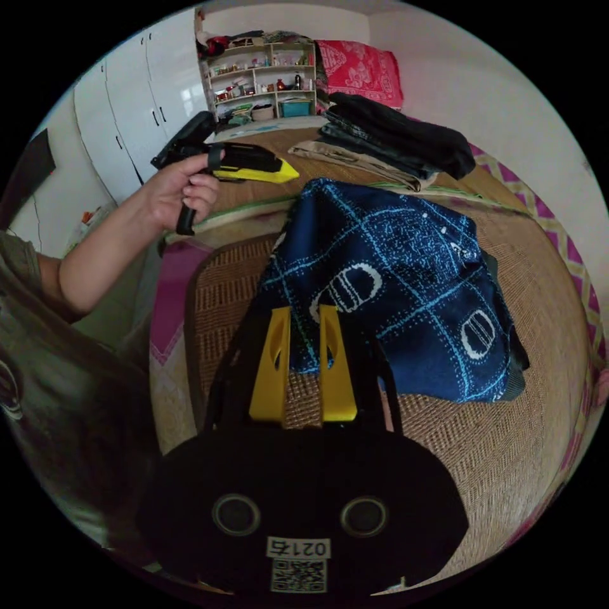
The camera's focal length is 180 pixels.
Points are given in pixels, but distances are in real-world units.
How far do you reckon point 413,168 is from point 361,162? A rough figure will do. around 14 cm
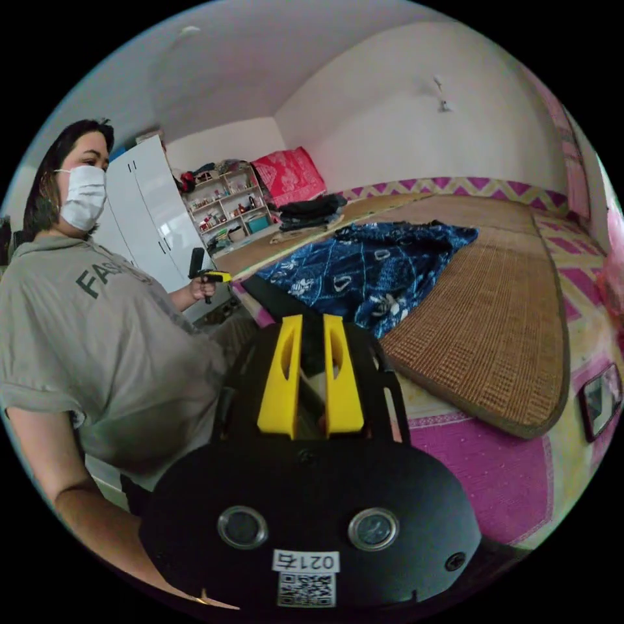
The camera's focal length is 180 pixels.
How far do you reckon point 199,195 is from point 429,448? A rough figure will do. around 384 cm
